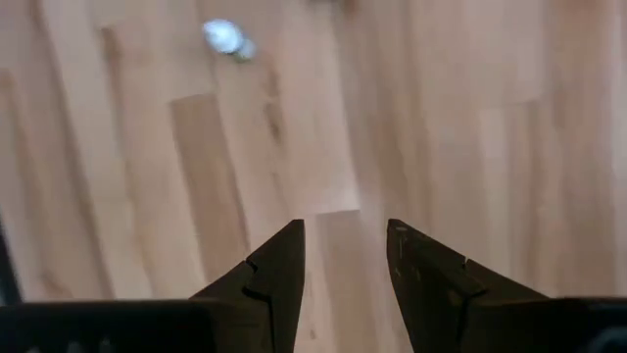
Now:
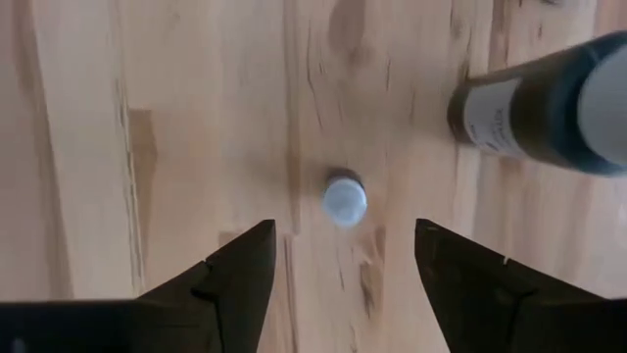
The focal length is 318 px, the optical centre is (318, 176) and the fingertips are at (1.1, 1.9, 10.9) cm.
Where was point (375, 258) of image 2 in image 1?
[275, 98]
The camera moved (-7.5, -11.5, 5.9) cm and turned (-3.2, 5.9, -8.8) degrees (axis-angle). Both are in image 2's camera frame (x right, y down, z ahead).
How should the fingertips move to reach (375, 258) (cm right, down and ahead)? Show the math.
In image 1: (275, 98)
Lens distortion: small
Without the rotation = (275, 98) rotated by (3.2, -5.9, 8.8) degrees = (255, 69)
Parallax in y = 69 - 258 = -189 px
Pixels from centre = 69 - 176 = -107 px
Depth = (focal length × move down - pixels from centre × move ahead) / parallax = (318 × (-11.5) - (-107) × 5.9) / (-189) = (-3657 - (-631.3)) / (-189) = -3025.7 / (-189) = 16.0 cm
Right of the camera = (x - centre x) × depth / focal length = (375 - 318) × 16.0 / 318 = 2.9 cm
Down from the camera = (y - centre y) × depth / focal length = (258 - 176) × 16.0 / 318 = 4.1 cm
From the fingertips = (right, down, depth) - fingertips = (2.9, 4.1, 16.0) - (1.1, 1.9, 10.9) = (1.8, 2.2, 5.1) cm
Would closing now pinch that exact spot? no
